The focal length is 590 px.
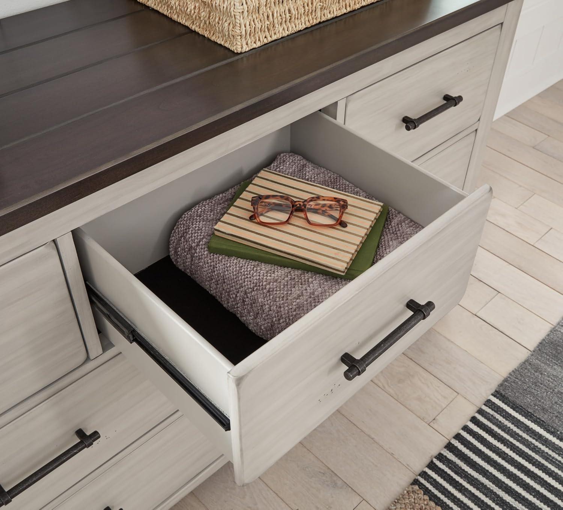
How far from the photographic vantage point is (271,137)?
105 centimetres

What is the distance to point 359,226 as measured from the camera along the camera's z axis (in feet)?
2.91

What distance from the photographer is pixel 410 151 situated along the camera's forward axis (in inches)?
46.5

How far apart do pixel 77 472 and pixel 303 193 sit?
0.54 meters

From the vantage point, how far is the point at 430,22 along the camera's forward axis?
38.1 inches

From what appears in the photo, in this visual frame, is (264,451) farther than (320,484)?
No

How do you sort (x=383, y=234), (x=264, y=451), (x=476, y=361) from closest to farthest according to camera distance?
1. (x=264, y=451)
2. (x=383, y=234)
3. (x=476, y=361)

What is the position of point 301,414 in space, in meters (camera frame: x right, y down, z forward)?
(0.02, 0.19, 0.69)

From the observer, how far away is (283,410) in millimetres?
652

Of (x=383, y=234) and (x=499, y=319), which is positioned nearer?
(x=383, y=234)

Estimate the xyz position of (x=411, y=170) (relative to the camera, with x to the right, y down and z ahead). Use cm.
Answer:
(19, -12, 88)

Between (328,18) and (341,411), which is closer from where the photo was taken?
(328,18)

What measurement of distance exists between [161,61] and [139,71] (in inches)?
1.6

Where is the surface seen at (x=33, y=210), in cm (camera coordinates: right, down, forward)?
(-25, -4, 60)

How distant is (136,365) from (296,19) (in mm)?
559

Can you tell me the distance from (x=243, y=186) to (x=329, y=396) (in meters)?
0.40

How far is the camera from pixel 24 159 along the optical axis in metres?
0.65

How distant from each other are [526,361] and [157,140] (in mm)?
1046

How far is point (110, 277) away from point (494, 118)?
6.13ft

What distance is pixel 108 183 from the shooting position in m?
0.65

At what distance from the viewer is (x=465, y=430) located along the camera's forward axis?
123 centimetres

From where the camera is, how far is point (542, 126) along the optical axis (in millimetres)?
2160

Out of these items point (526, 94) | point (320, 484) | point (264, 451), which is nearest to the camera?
point (264, 451)
